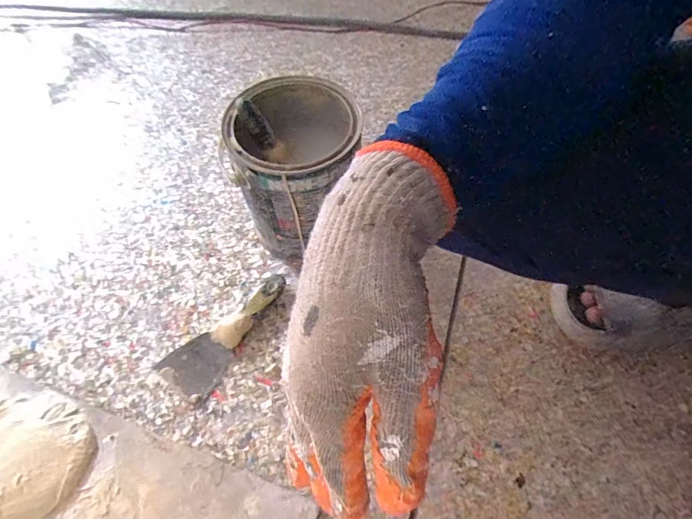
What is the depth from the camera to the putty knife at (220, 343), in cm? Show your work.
Opposite edges: (159, 376), (285, 278)
Real size parallel to the image plane ≈ 20.8 cm
Size in pixels = √((285 - 159)² + (376 - 278)²) = 160 px
Focal length ≈ 410 px
Depth = focal length × real size / size in pixels = 410 × 20.8 / 160 = 53.3 cm
